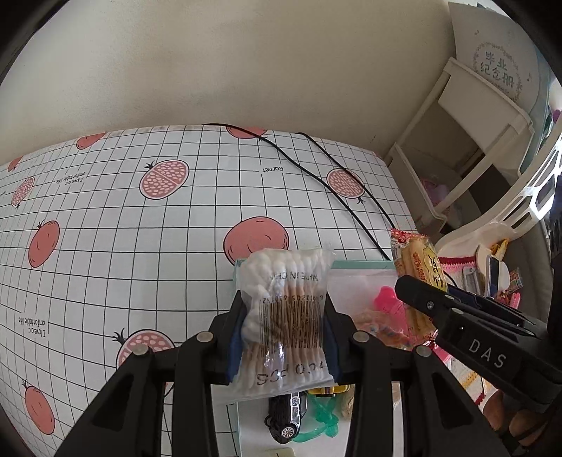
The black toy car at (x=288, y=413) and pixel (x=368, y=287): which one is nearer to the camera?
The black toy car at (x=288, y=413).
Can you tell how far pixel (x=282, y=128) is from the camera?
39.9 centimetres.
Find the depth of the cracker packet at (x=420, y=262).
13.8 centimetres.
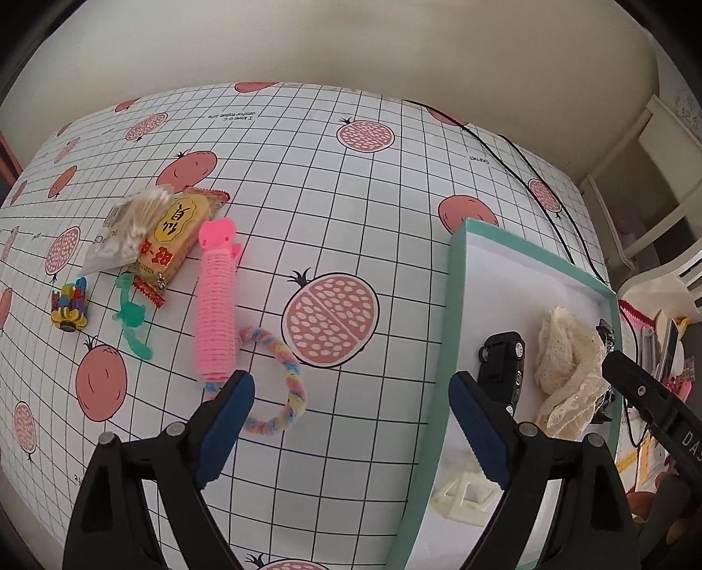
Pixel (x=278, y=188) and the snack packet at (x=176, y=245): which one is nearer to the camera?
The snack packet at (x=176, y=245).
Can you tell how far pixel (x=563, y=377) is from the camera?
15.7 centimetres.
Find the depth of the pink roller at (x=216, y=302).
14.0 centimetres.
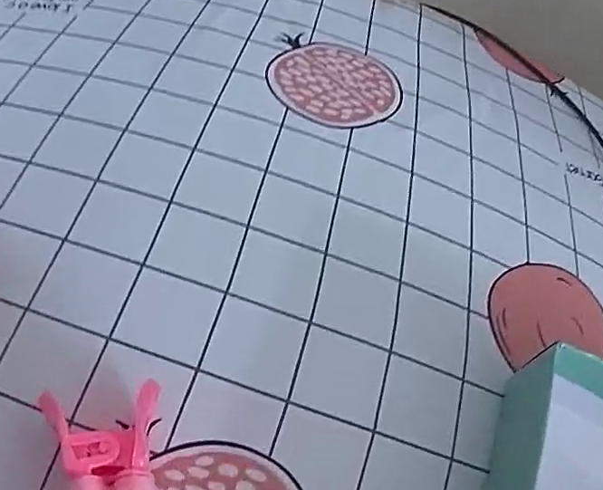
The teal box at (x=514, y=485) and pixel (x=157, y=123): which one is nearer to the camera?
The teal box at (x=514, y=485).
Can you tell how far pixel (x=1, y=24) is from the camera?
24.5 centimetres.
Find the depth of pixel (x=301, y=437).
15.8 centimetres.
